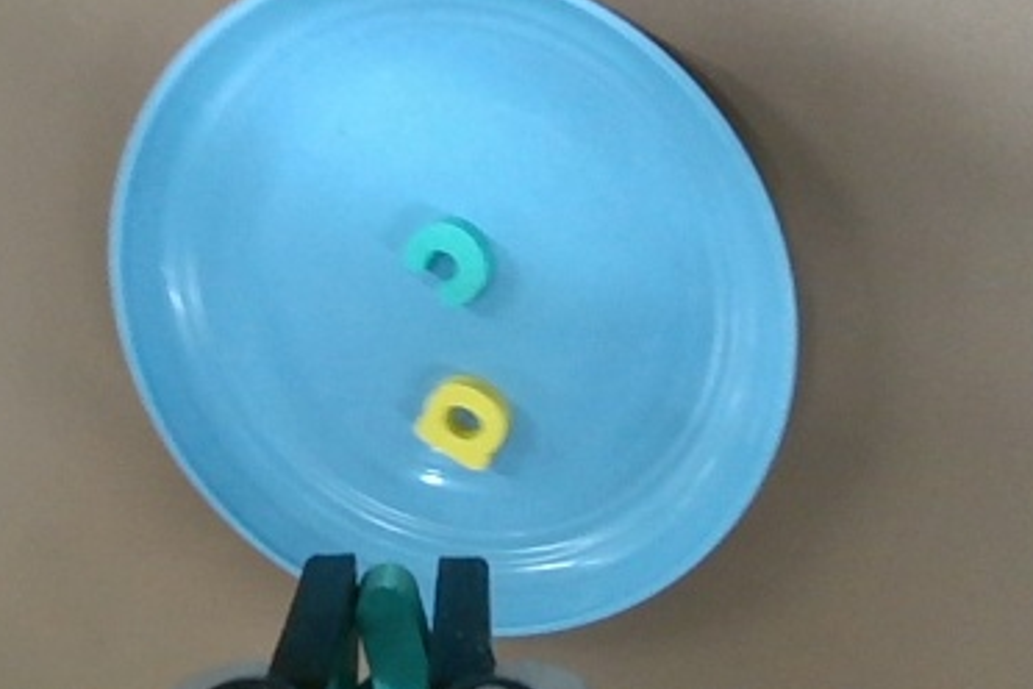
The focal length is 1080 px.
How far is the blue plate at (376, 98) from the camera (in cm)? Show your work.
True size ≈ 19.4 cm
Opposite edges: (119, 184), (792, 384)
Size in pixels = √((792 - 119)² + (384 - 184)²) = 702 px
Depth = focal length × true size / size in pixels = 1080 × 19.4 / 702 = 29.8 cm
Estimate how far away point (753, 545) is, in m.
0.31
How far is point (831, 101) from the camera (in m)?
0.27
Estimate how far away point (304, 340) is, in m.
0.33
